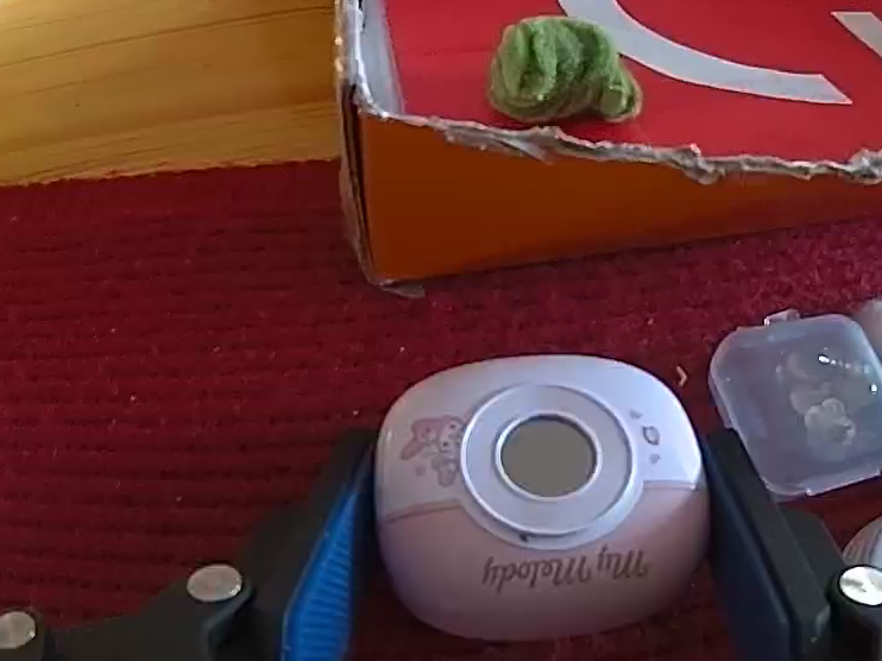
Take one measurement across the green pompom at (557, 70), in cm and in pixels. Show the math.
Actual size: about 3.5 cm
Edge pixels: (488, 76), (622, 65)
Size in pixels = sqrt((622 - 488)^2 + (76 - 65)^2) = 134 px
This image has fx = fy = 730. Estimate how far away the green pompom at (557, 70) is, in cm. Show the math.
Distance = focal length * actual size / size in pixels = 730 * 3.5 / 134 = 19.1 cm
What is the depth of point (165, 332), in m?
0.147
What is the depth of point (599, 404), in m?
0.108
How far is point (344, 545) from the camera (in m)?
0.094
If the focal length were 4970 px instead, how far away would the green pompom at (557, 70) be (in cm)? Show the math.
Distance = focal length * actual size / size in pixels = 4970 * 3.5 / 134 = 129.8 cm
